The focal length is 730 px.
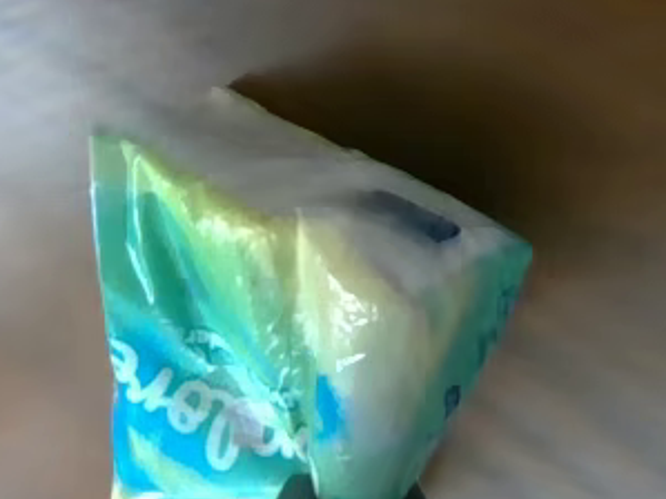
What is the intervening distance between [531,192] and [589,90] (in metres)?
0.015

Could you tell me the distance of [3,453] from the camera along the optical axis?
0.177 meters

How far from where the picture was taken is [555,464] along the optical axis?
0.109 meters

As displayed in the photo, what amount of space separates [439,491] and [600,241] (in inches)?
2.11

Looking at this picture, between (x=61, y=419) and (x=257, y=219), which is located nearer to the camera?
(x=257, y=219)

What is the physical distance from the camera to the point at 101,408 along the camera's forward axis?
15.2cm

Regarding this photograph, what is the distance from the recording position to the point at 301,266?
7.9cm

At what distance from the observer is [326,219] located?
8.0cm

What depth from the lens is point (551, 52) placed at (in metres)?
0.084

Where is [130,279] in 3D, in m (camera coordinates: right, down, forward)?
(-0.027, 0.004, 0.099)

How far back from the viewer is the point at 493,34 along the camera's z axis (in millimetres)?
86

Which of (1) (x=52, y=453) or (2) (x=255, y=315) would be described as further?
(1) (x=52, y=453)

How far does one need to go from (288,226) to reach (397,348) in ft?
0.059

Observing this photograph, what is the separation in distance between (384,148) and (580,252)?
29mm

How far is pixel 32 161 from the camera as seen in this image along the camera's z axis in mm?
130

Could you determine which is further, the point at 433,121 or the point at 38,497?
the point at 38,497

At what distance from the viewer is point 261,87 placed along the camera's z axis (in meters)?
0.103

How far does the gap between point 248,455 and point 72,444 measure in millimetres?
83

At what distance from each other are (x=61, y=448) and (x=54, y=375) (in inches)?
0.86

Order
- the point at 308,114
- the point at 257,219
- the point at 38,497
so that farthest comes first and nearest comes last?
the point at 38,497 → the point at 308,114 → the point at 257,219

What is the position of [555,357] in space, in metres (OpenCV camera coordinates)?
(0.031, 0.015, 0.101)

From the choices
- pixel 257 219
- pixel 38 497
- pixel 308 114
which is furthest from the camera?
pixel 38 497

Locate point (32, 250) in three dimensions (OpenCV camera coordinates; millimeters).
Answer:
(-58, 0, 140)
